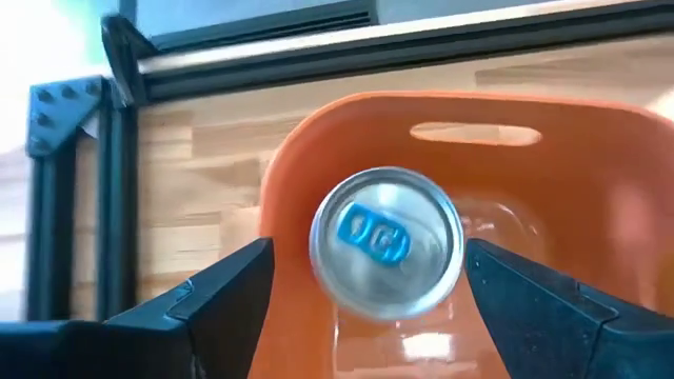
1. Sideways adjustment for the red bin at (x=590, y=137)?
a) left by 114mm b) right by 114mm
b)
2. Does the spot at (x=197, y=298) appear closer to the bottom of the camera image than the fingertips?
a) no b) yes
b)
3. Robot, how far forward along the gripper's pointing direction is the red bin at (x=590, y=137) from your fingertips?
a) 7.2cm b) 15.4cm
a)
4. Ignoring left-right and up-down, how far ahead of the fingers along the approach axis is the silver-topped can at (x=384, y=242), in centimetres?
0.8cm.
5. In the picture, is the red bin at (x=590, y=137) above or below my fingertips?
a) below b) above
b)
